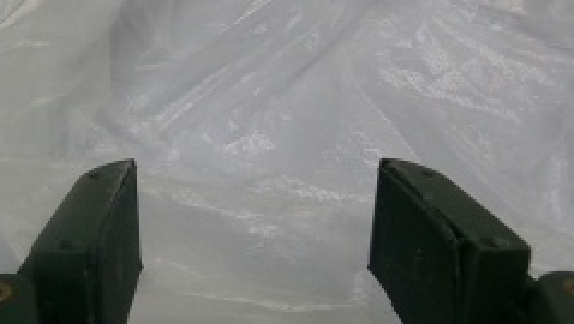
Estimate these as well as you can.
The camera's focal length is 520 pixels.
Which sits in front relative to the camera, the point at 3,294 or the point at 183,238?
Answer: Going with the point at 3,294.
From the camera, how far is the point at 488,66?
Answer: It's about 175 millimetres away.
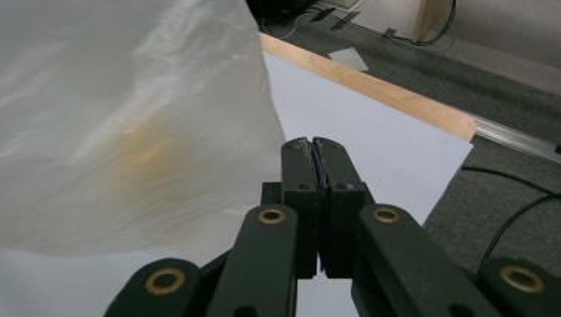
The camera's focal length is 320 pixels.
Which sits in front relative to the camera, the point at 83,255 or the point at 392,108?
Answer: Going with the point at 83,255.
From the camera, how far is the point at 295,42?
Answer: It's about 1681 millimetres away.
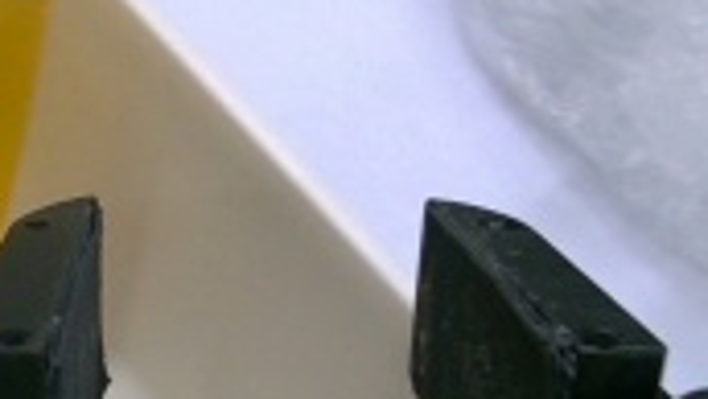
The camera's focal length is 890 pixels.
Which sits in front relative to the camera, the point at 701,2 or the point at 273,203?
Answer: Going with the point at 273,203.
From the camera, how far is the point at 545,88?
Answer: It's about 295 millimetres away.
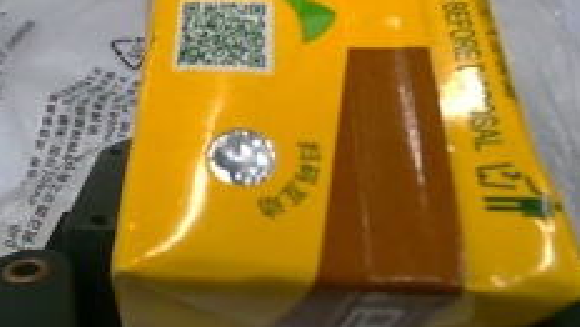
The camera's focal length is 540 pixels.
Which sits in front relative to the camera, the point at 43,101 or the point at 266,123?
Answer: Going with the point at 266,123.
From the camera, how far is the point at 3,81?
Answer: It's about 169 millimetres away.
